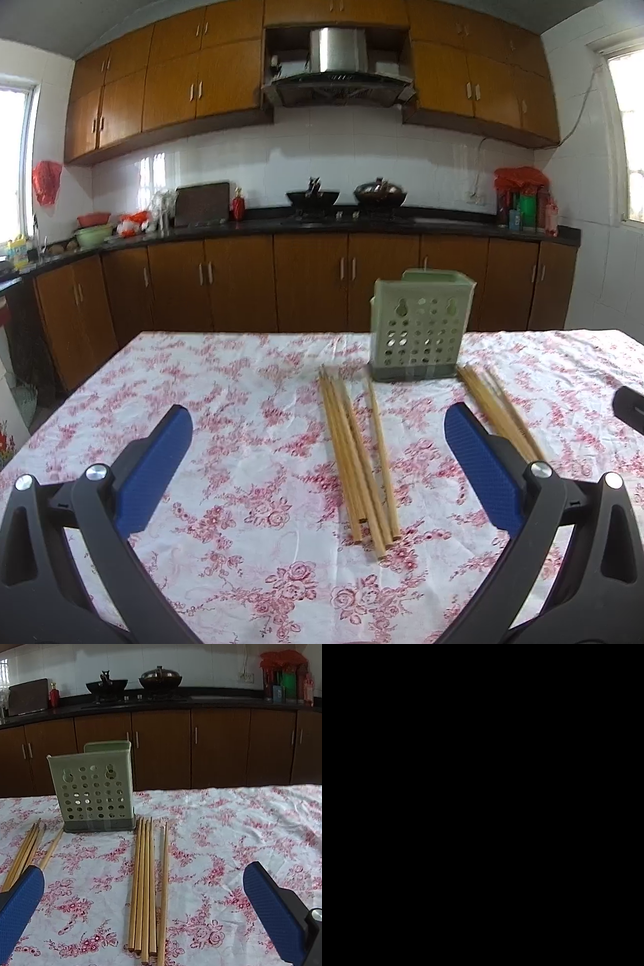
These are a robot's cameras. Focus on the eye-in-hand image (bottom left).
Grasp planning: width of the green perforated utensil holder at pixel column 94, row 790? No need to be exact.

About 129 millimeters.

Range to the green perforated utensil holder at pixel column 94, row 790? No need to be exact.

About 380 millimeters.

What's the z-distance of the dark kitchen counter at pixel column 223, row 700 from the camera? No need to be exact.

About 1510 millimeters.

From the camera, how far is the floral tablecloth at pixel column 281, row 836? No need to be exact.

About 361 millimeters.

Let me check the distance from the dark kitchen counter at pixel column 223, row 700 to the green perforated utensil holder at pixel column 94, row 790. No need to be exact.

About 1449 millimeters.

